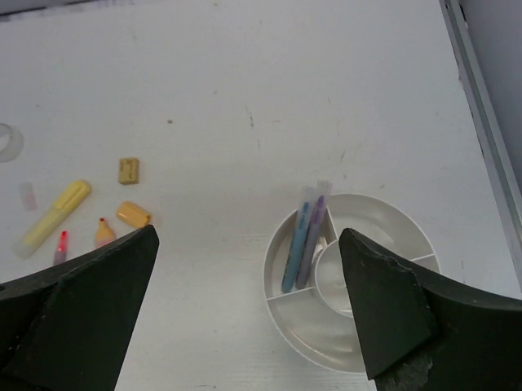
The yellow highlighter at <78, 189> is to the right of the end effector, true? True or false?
false

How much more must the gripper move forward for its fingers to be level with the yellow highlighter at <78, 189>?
0.181 m

